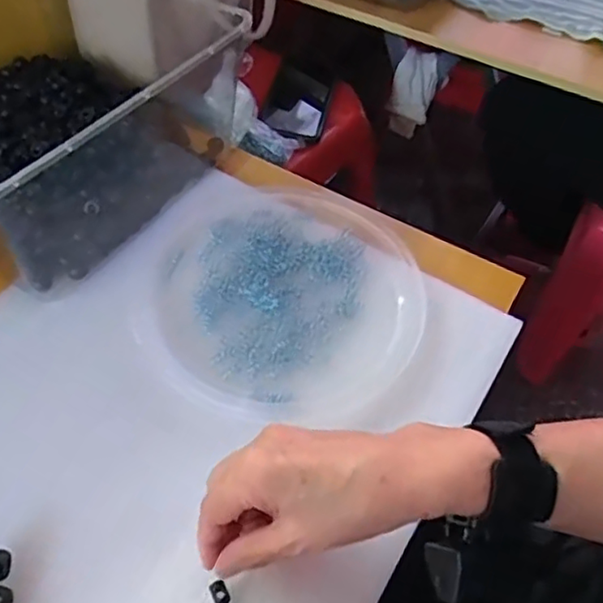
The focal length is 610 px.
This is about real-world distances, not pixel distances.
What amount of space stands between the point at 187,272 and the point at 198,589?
259mm

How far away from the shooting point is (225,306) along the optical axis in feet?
1.69

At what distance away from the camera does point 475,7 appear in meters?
0.73

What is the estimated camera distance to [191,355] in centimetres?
48.8

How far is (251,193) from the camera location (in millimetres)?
600

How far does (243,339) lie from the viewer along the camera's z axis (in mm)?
499

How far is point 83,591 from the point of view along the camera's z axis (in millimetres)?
388

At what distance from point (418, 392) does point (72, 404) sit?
26.3 cm

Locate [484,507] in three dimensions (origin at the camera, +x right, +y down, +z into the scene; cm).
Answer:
(9.9, 11.1, 34.2)

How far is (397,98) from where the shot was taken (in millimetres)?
899

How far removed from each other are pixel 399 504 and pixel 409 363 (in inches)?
7.14

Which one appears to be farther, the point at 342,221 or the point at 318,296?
the point at 342,221

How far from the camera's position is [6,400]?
44.0cm

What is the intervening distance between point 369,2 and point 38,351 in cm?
56.8

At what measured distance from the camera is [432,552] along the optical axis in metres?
0.37

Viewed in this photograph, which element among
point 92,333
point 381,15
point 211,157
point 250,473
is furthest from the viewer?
point 381,15

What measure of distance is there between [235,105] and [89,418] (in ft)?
1.25

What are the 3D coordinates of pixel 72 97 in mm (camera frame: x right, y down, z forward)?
(-243, -216, 629)

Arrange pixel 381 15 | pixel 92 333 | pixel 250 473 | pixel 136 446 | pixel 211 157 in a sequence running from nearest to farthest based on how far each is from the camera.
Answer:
1. pixel 250 473
2. pixel 136 446
3. pixel 92 333
4. pixel 211 157
5. pixel 381 15

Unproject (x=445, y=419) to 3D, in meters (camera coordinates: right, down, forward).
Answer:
(0.110, 0.090, 0.482)

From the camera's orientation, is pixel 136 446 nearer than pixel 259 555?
No

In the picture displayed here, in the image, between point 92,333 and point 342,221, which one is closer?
point 92,333

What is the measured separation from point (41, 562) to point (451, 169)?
93.1 cm
